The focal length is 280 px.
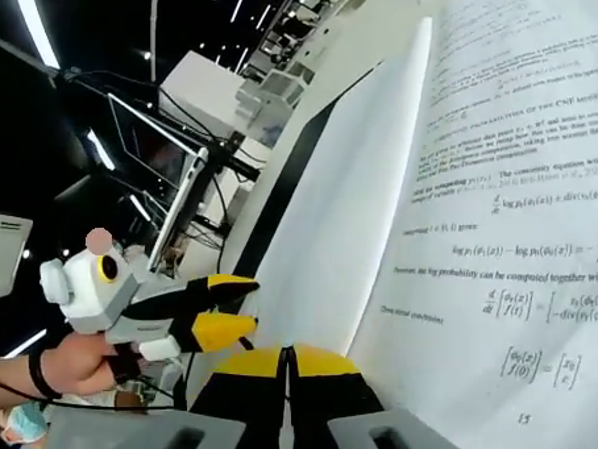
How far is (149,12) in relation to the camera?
7.950 feet

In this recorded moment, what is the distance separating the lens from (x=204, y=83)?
13.363ft

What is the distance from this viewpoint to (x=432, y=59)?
0.150 meters

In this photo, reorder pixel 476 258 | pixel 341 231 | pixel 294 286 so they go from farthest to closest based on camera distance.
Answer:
1. pixel 294 286
2. pixel 341 231
3. pixel 476 258

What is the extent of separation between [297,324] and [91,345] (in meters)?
0.195

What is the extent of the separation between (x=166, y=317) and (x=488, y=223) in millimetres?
271

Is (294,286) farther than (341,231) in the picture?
Yes

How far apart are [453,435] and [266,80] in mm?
3523

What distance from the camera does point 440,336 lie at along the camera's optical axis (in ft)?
0.234

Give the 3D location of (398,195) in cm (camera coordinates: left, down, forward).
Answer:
(-4.8, -1.4, 12.8)

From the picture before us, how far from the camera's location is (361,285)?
12.1 centimetres

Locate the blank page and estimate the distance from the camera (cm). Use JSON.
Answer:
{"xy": [358, 208], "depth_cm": 15.8}

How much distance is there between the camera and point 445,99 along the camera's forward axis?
0.121 meters

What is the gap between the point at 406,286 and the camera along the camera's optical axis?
0.311 feet

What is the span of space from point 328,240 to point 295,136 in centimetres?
34.5

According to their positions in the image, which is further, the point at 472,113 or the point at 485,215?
the point at 472,113

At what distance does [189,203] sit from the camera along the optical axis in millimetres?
548

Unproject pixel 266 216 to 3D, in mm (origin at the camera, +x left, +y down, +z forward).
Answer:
(43, -11, 367)
